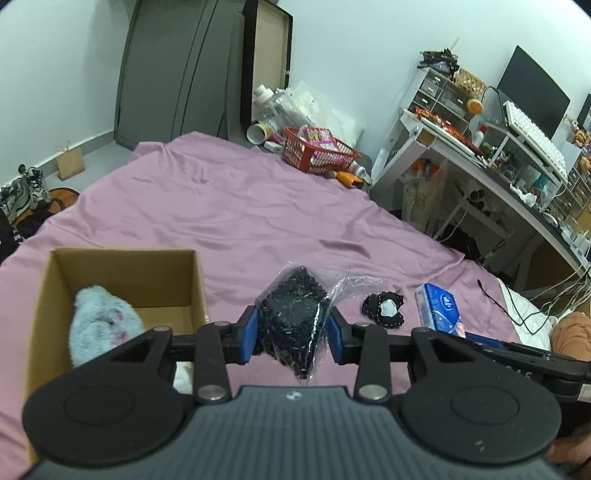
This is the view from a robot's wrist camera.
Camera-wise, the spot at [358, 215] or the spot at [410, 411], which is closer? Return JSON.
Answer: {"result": "spot at [410, 411]"}
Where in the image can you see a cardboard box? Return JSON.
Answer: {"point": [122, 266]}
